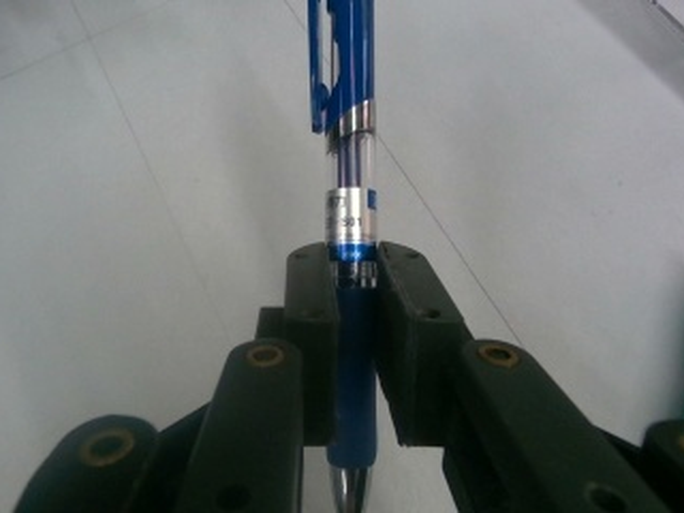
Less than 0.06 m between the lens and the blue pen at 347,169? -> No.
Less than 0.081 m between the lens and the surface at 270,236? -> No.
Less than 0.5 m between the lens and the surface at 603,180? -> Yes.
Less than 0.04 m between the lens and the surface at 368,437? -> No.
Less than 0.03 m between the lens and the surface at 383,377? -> No.
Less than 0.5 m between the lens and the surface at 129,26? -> Yes.
